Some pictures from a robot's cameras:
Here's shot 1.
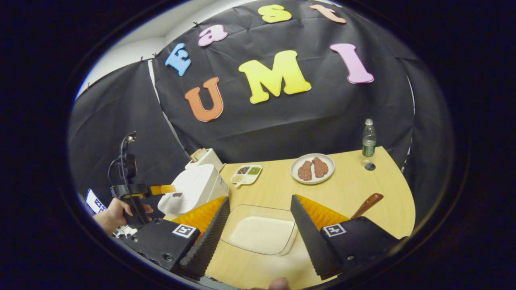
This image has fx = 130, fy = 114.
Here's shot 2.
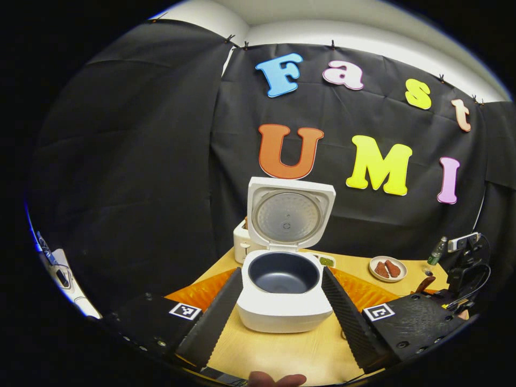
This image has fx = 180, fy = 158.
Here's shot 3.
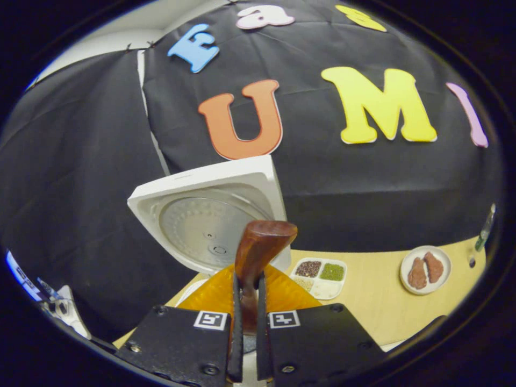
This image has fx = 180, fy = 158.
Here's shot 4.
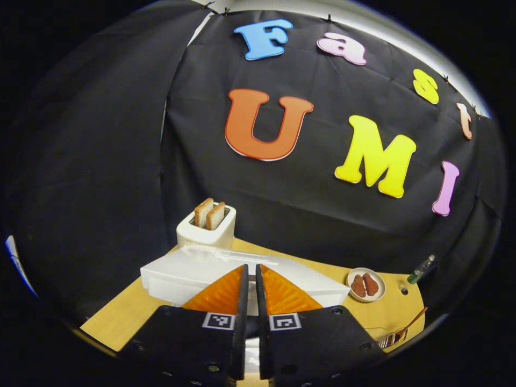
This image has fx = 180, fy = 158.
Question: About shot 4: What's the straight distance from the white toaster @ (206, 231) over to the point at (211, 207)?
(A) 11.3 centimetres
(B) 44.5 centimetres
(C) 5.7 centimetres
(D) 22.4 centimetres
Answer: A

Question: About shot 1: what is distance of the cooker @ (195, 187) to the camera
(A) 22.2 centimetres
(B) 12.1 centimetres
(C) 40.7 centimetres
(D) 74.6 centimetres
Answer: C

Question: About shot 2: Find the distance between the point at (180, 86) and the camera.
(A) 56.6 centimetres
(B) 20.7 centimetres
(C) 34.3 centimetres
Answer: A

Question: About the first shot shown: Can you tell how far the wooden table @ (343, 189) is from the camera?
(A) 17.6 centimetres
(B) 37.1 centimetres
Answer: B

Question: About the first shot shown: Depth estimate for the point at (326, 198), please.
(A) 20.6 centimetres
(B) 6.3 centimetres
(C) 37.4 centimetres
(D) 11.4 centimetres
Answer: C

